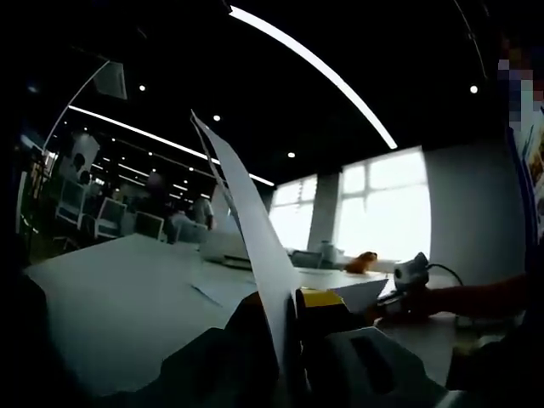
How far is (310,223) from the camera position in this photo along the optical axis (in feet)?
12.087

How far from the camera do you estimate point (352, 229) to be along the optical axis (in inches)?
111.58

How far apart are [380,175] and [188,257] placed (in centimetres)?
291.7

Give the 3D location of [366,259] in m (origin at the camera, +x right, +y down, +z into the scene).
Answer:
(0.791, 0.544, 1.620)

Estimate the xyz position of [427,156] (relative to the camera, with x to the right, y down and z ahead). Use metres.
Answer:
(2.096, -0.727, 2.007)

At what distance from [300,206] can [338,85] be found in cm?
293.3

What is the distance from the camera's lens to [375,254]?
1640mm

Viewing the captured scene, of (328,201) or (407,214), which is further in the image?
(328,201)

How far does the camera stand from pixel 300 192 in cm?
435.3

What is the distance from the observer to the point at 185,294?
0.846 ft

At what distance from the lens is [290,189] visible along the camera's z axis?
4747mm

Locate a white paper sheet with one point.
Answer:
(246, 204)

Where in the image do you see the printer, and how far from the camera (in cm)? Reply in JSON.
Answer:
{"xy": [226, 246], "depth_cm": 79.9}

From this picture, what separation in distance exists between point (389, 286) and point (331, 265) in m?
1.688

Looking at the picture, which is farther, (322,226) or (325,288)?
(322,226)

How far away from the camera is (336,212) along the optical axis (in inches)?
127.67

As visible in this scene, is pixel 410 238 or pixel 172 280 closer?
pixel 172 280

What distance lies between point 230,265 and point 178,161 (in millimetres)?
5151

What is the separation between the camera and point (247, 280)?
54.2 cm
